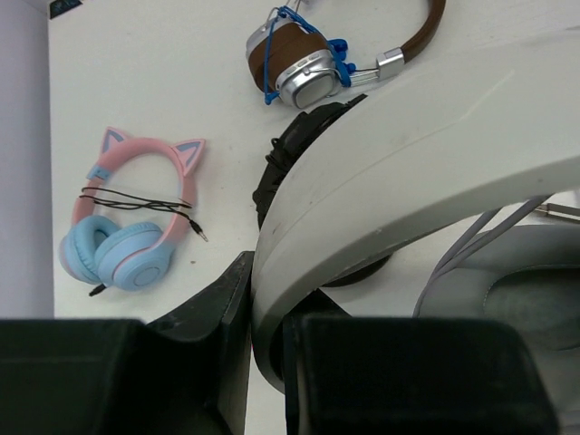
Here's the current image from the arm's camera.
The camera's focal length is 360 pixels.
Compare the headphones at pixel (408, 154) with the point at (77, 31): which one is closer to the camera?
[A] the point at (77, 31)
[B] the headphones at pixel (408, 154)
[B] the headphones at pixel (408, 154)

In this picture, how far from the camera is the point at (18, 116)?
[A] 30.6 cm
[B] 101.4 cm
[C] 16.8 cm
[D] 55.7 cm
[D] 55.7 cm

Looking at this photo, what's the depth of the point at (90, 213)?
[A] 106.7 cm
[B] 22.9 cm
[C] 49.4 cm
[C] 49.4 cm

If I'm looking through this camera, how far away is the point at (236, 294)?
[A] 2.8 cm
[B] 1.5 cm
[C] 9.7 cm
[D] 5.2 cm
[C] 9.7 cm

